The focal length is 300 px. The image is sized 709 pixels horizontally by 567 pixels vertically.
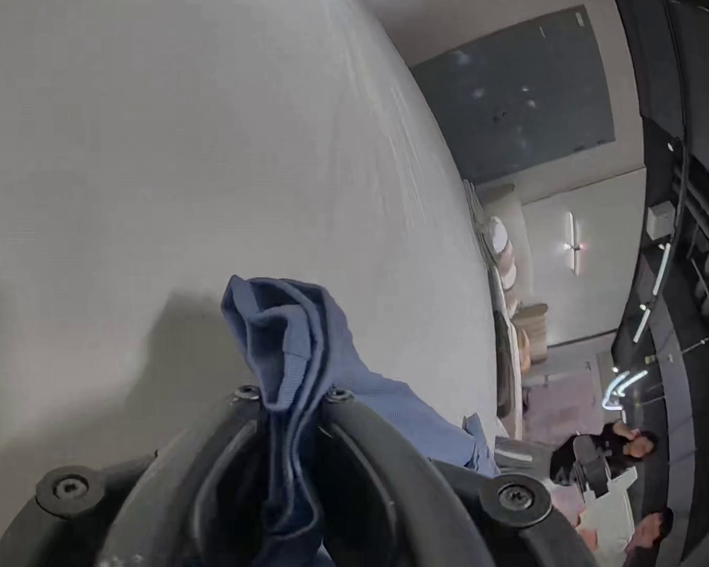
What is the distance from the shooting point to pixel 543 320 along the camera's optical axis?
4364 mm

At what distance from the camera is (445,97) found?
7.830 ft

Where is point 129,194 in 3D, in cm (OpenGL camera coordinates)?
(-9.6, 3.7, -9.8)

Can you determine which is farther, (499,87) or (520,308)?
(520,308)

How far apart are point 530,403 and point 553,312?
315.5cm

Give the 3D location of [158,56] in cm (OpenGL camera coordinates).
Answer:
(-10.9, 13.1, -10.9)

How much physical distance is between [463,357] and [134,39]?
2.261ft

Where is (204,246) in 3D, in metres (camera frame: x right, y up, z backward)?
(-0.073, 0.017, -0.131)

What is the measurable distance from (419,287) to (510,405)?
2129mm

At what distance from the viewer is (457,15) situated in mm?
1734

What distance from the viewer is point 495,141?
2.626 meters

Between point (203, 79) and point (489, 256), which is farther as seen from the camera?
point (489, 256)

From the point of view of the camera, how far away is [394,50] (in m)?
0.890

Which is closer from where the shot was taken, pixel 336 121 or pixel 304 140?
pixel 304 140

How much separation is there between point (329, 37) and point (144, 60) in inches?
13.98

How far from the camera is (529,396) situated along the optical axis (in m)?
6.303

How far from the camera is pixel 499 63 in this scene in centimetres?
200.9

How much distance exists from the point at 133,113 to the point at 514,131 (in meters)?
3.299

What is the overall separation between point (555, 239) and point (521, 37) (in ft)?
8.092

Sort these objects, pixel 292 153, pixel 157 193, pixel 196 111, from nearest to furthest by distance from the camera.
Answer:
pixel 157 193 < pixel 196 111 < pixel 292 153

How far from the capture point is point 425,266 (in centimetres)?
45.5

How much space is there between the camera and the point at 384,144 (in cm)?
41.2

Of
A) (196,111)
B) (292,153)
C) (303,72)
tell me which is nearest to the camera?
(196,111)
